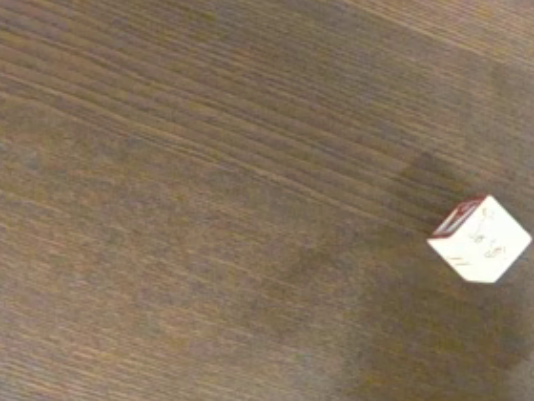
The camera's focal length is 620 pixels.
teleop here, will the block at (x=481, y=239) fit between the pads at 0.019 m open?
nope
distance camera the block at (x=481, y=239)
approximately 0.293 m
